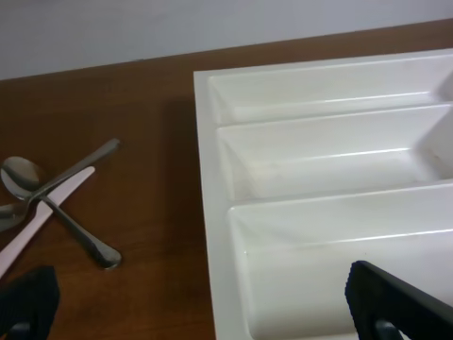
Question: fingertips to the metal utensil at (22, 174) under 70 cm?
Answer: yes

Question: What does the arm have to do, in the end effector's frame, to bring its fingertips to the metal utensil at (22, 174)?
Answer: left 19.5 cm / down 7.4 cm / forward 21.9 cm

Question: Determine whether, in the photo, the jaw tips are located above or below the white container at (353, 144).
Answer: below

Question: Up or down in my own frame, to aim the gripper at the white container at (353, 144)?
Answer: down

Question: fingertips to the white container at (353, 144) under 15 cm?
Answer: no

